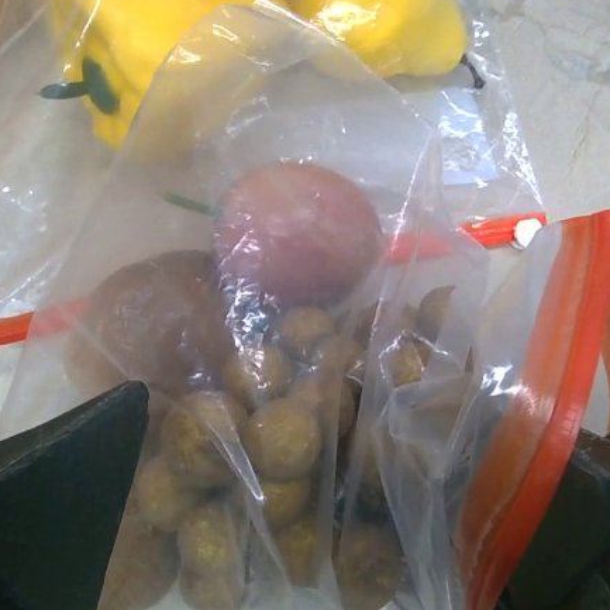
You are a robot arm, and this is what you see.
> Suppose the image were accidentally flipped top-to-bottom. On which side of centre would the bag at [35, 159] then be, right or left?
Left
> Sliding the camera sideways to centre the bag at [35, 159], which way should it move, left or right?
Left
